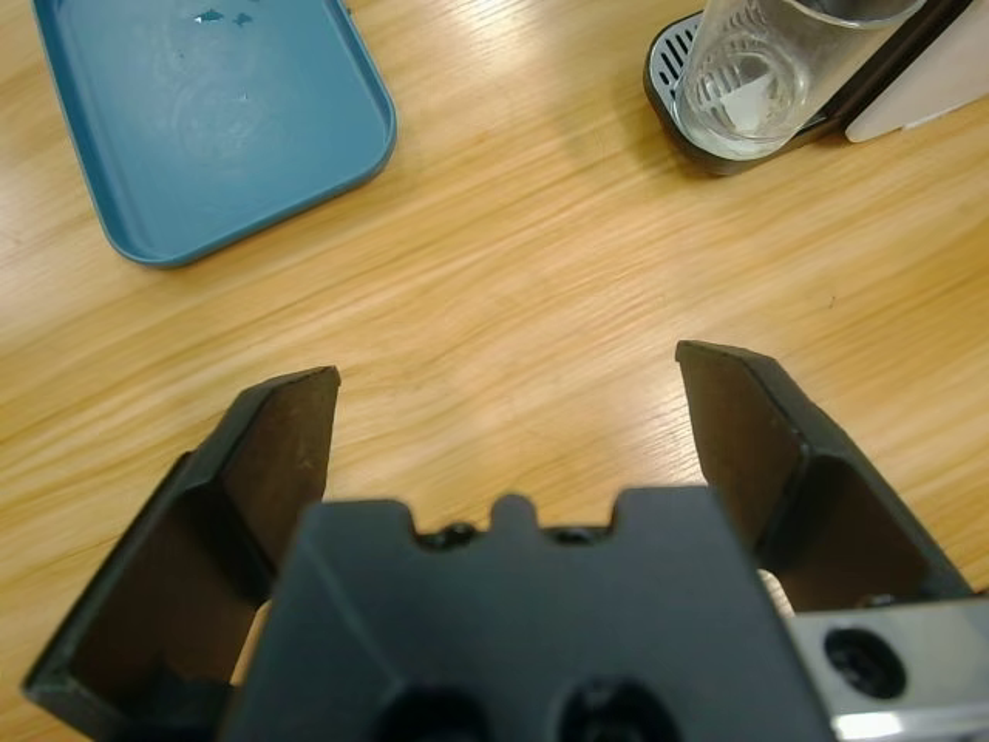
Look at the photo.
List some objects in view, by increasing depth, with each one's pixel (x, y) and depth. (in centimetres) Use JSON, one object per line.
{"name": "clear glass cup", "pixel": [756, 71], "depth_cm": 18.1}
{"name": "black coffee machine", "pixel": [890, 90], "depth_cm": 21.3}
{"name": "blue tray", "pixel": [198, 127], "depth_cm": 25.8}

